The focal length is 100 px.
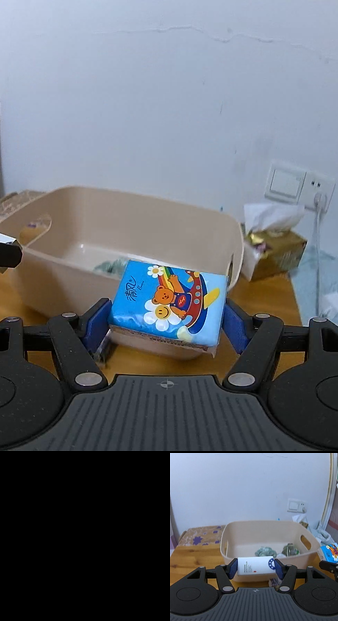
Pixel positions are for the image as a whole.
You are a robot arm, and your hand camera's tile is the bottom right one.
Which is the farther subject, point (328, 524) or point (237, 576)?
point (328, 524)

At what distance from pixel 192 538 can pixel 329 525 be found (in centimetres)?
102.3

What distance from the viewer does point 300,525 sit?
14.20 inches

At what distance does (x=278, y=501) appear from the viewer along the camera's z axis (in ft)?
1.872

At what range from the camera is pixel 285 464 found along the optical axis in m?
0.437

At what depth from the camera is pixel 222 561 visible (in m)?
0.342

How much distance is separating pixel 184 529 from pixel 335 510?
1176 millimetres

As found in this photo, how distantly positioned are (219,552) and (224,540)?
5.05 inches

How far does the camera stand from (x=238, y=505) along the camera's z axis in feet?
1.794

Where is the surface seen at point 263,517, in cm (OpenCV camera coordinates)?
(6.2, -13.0, 61.4)

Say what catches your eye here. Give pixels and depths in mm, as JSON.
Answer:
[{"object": "small purple carton", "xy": [274, 582], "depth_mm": 249}, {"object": "white box", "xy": [255, 567], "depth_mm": 136}, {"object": "wooden tabletop", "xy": [191, 556], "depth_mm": 344}, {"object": "beige bin", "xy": [266, 535], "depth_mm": 407}]

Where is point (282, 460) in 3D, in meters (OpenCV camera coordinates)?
(0.168, -0.460, 0.421)

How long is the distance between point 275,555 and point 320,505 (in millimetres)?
653

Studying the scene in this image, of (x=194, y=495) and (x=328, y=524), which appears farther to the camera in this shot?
(x=328, y=524)

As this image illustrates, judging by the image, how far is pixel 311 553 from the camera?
0.217 meters

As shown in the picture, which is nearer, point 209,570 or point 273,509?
point 209,570

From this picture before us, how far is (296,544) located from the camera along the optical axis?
393 mm

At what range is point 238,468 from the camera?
42.2 cm
